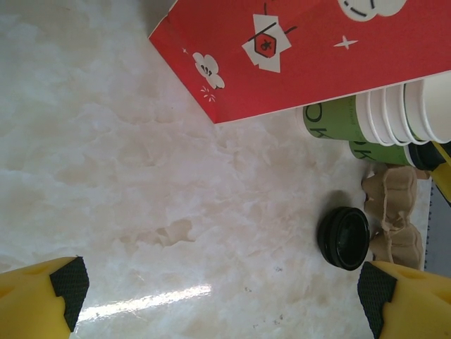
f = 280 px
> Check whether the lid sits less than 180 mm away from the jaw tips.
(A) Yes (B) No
B
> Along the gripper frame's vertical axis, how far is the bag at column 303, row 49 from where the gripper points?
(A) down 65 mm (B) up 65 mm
B
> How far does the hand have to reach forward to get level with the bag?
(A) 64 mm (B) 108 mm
B
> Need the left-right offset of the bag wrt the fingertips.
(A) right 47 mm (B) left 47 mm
A
